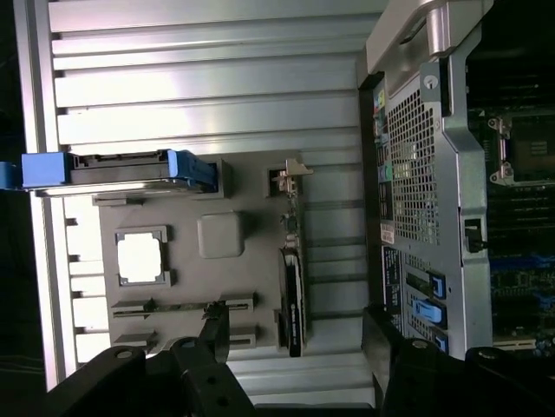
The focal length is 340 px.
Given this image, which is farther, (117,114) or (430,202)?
(117,114)

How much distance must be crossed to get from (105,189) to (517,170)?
0.379 metres

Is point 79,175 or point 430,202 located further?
point 430,202

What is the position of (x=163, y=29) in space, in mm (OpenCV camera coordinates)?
(-122, -197, 364)

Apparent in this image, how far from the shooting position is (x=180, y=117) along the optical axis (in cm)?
36.7

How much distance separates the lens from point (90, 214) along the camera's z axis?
371 mm

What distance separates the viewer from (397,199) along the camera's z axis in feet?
0.986

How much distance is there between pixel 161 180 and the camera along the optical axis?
213mm

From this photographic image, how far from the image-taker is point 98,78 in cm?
36.7

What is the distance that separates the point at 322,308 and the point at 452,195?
0.686ft

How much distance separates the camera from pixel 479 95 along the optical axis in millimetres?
342

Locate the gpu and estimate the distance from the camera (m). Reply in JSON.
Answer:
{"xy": [291, 287], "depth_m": 0.288}

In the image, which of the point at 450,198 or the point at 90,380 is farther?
the point at 450,198

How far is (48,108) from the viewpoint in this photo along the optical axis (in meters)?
0.367

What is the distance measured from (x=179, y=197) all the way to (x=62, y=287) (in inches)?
6.49

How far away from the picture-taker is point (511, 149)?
1.130ft

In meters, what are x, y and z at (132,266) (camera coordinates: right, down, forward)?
(-0.148, 0.055, 0.348)

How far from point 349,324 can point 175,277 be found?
0.195 meters
